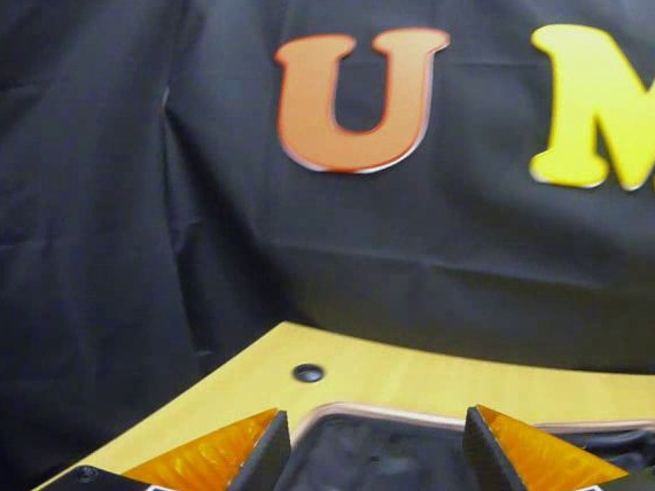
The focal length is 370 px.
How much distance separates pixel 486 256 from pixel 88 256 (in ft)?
2.288

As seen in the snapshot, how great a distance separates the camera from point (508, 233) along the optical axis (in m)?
0.469

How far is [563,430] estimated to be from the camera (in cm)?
28.5

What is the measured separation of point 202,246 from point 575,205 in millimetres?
669

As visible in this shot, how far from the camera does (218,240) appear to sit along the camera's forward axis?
2.311 ft

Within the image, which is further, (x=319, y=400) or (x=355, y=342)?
(x=355, y=342)

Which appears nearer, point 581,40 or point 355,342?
point 581,40

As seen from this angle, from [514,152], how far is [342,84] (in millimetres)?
298

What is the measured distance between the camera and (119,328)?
63.7 centimetres

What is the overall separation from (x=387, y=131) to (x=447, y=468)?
0.509 m

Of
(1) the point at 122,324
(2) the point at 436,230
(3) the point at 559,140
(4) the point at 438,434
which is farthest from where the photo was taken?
(1) the point at 122,324

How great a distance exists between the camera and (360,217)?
0.569 meters

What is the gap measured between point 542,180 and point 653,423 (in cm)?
40.1

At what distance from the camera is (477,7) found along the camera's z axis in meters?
0.406

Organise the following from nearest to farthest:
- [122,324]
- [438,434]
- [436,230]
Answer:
1. [438,434]
2. [436,230]
3. [122,324]

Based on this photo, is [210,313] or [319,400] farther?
[210,313]

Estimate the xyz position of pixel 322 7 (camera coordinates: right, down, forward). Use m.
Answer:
(-0.031, -0.480, 0.520)

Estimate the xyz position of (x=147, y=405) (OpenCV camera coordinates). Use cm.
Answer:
(-42.5, 39.6, 67.8)

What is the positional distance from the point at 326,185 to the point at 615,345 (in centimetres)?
56.0

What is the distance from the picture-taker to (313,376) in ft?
1.652

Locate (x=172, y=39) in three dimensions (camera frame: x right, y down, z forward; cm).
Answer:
(-35.8, -50.0, 61.7)

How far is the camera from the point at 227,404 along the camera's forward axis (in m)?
0.425

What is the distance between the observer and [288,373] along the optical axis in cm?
50.9
